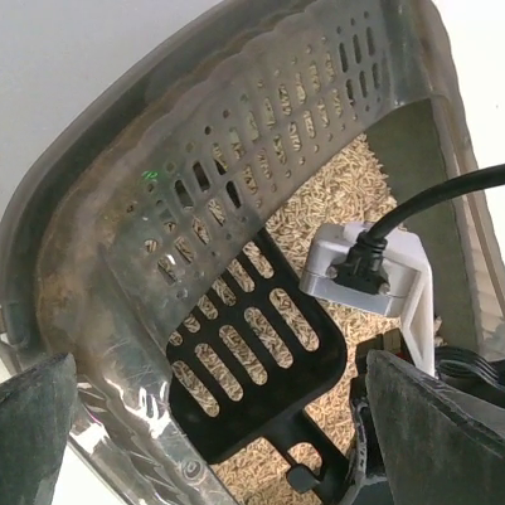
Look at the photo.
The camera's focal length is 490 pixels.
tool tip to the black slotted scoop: 9 cm
